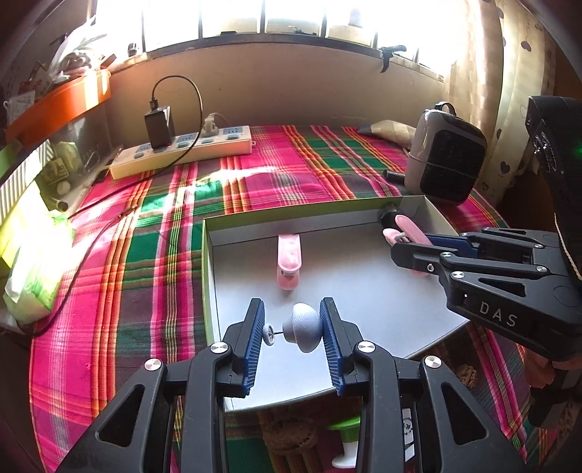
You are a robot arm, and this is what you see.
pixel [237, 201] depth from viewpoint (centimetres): 24.6
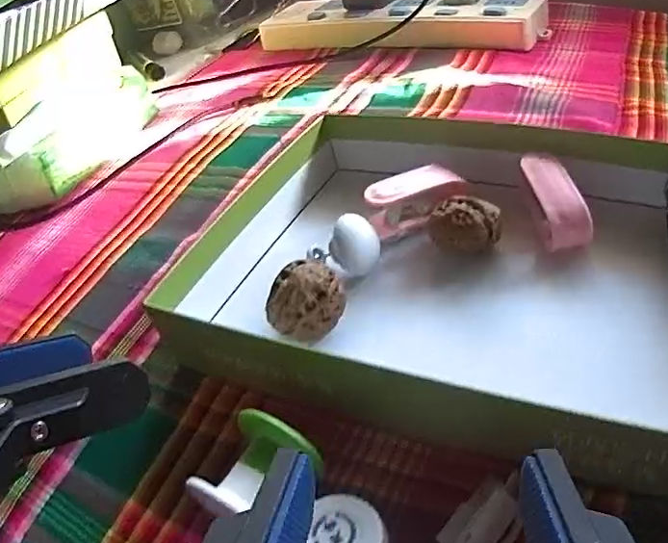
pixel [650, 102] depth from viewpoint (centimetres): 31.9
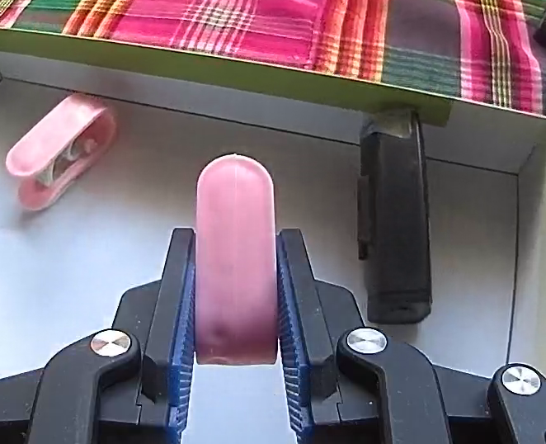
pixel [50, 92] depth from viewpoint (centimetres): 20.9
